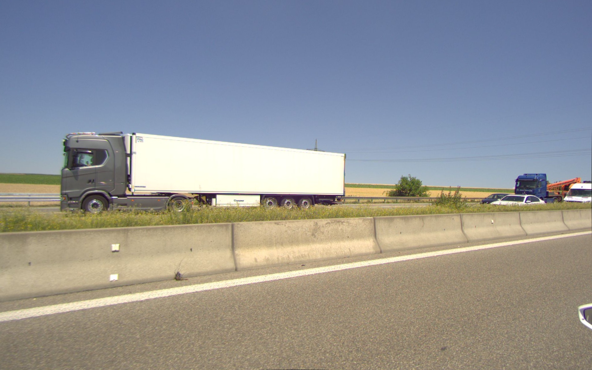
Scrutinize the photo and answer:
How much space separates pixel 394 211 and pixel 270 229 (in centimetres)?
401

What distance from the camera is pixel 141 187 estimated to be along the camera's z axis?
15.4 m

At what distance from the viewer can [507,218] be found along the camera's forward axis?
10512 millimetres

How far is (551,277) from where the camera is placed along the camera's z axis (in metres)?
5.17

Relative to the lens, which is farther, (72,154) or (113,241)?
(72,154)

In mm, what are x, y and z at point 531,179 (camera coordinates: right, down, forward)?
(30294, -945, 39521)

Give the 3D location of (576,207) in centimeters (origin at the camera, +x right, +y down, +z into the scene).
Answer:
(1250, 86, 1367)

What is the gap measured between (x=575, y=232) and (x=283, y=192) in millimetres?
14021

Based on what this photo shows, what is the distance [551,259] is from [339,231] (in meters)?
4.64

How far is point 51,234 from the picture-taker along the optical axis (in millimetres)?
4190

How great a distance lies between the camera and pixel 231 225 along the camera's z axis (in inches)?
219

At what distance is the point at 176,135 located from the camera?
16.2m

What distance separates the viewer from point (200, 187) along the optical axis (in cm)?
1693

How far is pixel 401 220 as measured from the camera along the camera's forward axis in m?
7.83

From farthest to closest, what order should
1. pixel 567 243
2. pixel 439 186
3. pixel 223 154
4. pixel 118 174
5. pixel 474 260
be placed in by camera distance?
1. pixel 223 154
2. pixel 118 174
3. pixel 439 186
4. pixel 567 243
5. pixel 474 260

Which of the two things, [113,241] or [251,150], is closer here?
[113,241]

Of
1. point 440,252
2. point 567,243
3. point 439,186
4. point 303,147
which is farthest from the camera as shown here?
point 303,147

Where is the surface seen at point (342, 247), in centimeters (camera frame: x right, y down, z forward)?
(96, 127, 662)

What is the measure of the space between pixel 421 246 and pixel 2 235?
805cm

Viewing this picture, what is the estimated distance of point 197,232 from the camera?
5207mm

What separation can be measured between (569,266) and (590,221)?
11202 mm

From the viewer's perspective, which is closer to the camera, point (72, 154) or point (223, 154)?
point (72, 154)

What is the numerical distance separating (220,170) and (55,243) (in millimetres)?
13476
